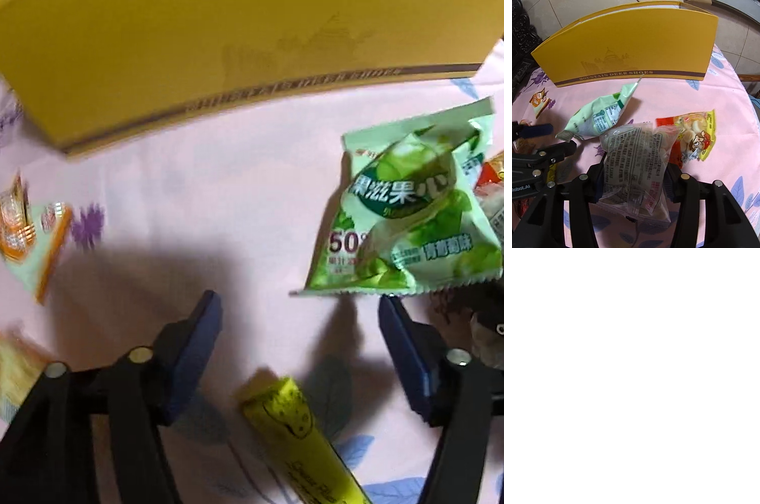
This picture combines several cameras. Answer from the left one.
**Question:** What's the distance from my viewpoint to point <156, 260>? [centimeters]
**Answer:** 15.9 cm

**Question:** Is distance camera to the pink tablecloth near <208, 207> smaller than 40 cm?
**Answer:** Yep

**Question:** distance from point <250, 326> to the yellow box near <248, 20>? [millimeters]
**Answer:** 145 mm

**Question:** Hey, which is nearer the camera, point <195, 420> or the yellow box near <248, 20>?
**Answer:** The yellow box near <248, 20>

